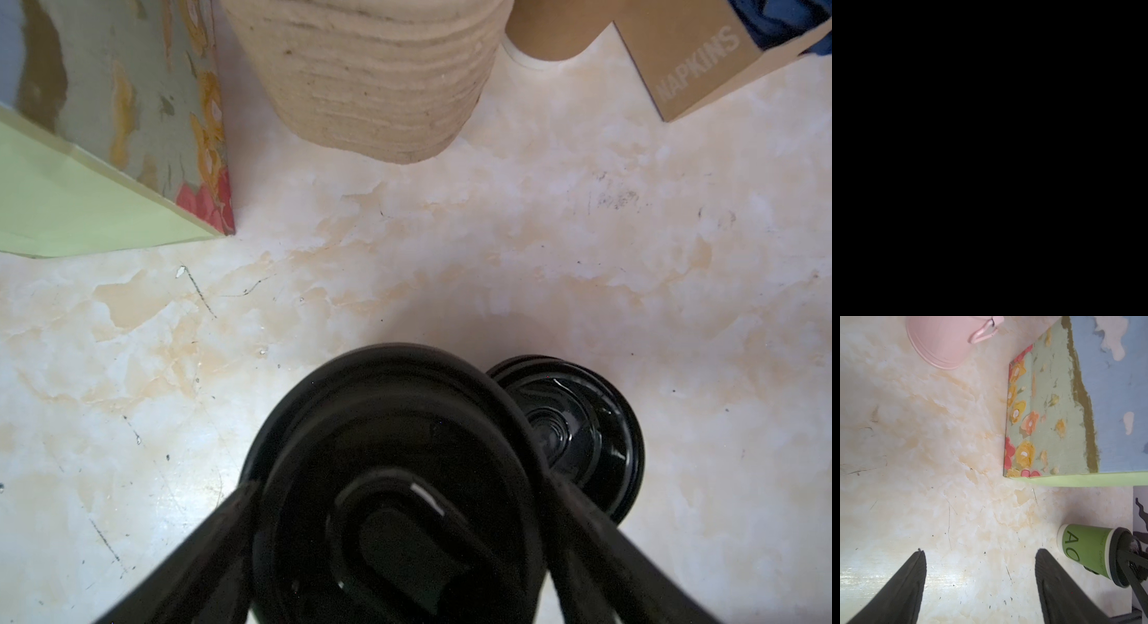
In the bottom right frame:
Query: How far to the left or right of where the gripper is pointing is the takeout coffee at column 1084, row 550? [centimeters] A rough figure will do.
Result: Should be 20 cm to the right.
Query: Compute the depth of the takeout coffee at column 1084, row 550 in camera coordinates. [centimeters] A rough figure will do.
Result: The takeout coffee at column 1084, row 550 sits about 32 cm away.
